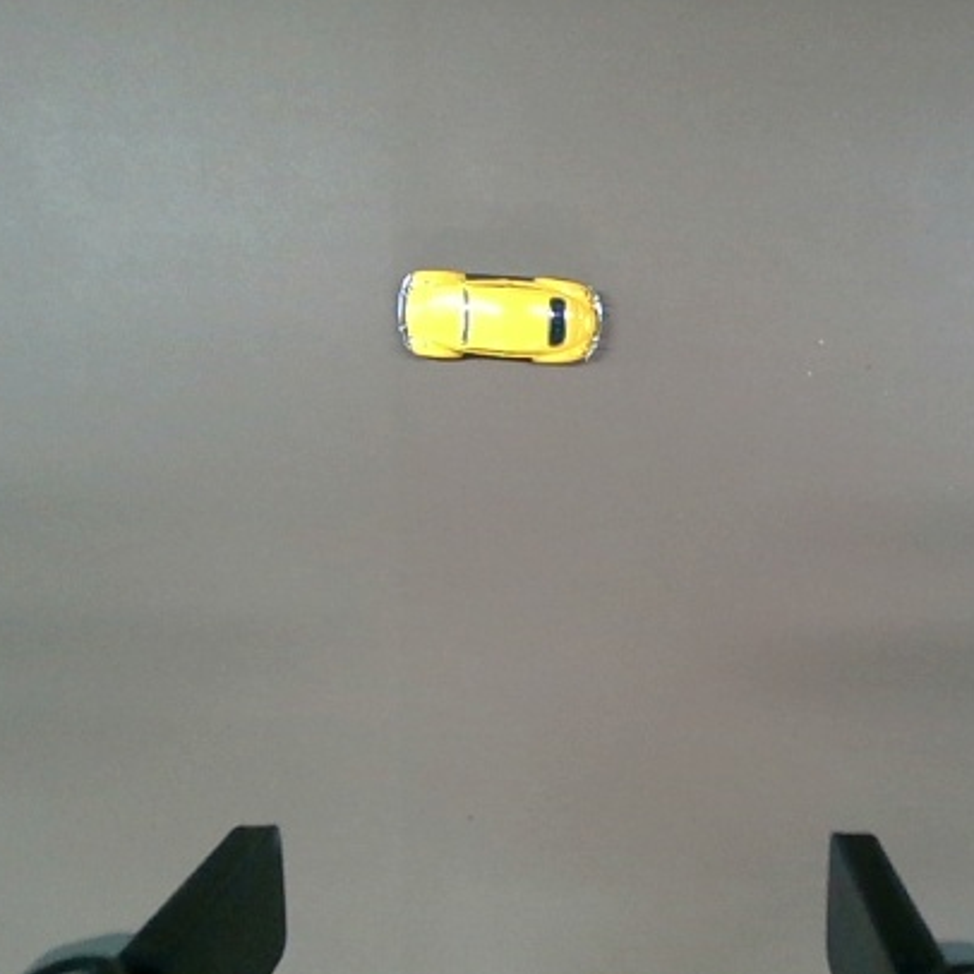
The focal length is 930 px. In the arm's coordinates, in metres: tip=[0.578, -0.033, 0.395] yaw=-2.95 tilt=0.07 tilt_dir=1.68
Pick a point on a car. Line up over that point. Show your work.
Car: at (502, 320)
Going straight down, the gripper lands at: (603, 494)
Gap right in the image: about -0.052 m
Gap up in the image: about 0.101 m
Image right, in the arm's axes = (cos(yaw), sin(yaw)) = (cos(-2.95), sin(-2.95)) = (-0.982, -0.190)
Image up, in the arm's axes = (-sin(yaw), cos(yaw)) = (0.190, -0.982)
Move = gap right * image right + gap up * image up = -0.052 * (-0.982, -0.190) + 0.101 * (0.190, -0.982) = (0.070, -0.089) m
New position = tip + move = (0.578, -0.033) + (0.070, -0.089) = (0.648, -0.122) m
Distance to move = sqrt(0.070^2 + (-0.089)^2) = 0.113 m
Lined up before moving (within 0.02 m)? 0.113 >= 0.02, so no
